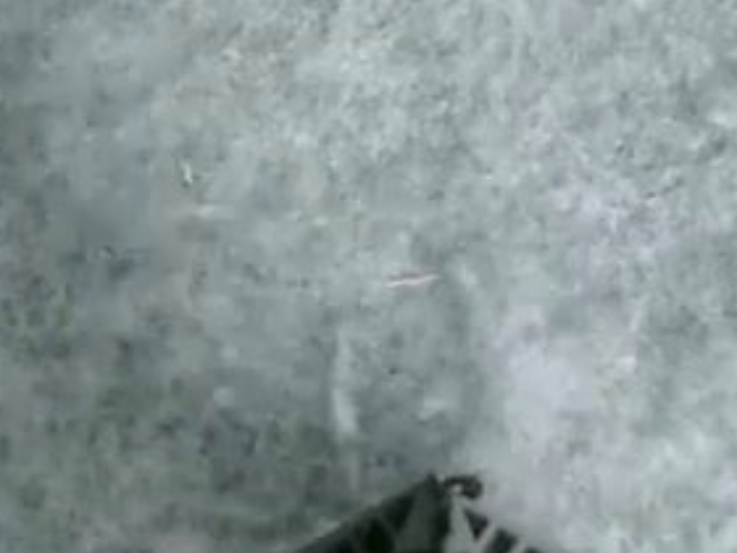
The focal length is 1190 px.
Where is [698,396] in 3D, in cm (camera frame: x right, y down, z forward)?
(4.0, 1.5, 14.1)

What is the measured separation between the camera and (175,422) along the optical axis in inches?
6.33

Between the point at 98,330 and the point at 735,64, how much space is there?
9.1cm

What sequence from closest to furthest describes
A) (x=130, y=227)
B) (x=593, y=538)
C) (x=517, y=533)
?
(x=517, y=533), (x=593, y=538), (x=130, y=227)

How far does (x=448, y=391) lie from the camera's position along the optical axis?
0.151 metres

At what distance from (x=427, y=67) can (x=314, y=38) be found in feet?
0.055

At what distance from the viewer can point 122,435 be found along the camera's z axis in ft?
0.533

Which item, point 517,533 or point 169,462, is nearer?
point 517,533

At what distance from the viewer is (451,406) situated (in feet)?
0.493

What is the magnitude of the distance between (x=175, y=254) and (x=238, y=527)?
3.8 cm

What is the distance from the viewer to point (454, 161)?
0.156 meters

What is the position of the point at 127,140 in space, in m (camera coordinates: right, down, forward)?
(-0.033, -0.019, 0.170)

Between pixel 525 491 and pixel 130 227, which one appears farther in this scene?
pixel 130 227

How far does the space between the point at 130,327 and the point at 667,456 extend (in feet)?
0.242

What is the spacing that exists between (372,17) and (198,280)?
0.043m

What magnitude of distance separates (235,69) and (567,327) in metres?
0.059

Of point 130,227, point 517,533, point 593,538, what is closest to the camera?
point 517,533

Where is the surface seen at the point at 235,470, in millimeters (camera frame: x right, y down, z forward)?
(-17, 25, 157)

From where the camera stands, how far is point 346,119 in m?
0.162

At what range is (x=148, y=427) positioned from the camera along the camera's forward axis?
16.2cm

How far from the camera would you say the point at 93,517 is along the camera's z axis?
0.530ft

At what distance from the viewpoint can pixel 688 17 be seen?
0.494 feet
